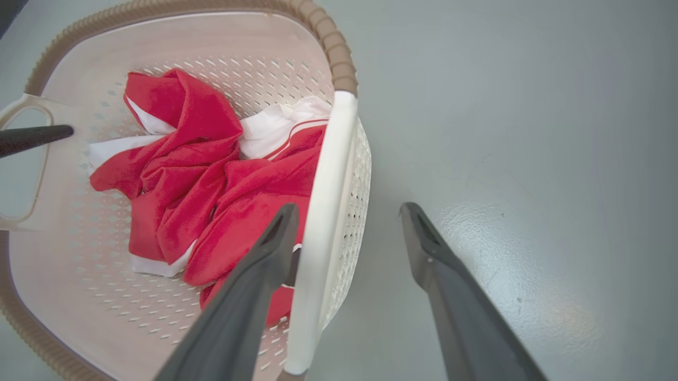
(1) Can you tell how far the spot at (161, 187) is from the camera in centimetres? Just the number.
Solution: 22.9
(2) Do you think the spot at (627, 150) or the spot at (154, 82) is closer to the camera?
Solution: spot at (627, 150)
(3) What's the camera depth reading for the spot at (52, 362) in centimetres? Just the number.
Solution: 13.4
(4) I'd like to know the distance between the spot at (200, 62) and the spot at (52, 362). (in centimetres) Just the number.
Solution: 21.9
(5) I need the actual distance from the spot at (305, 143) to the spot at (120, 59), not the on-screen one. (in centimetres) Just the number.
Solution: 18.1
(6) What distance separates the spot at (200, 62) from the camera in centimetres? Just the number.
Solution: 21.0
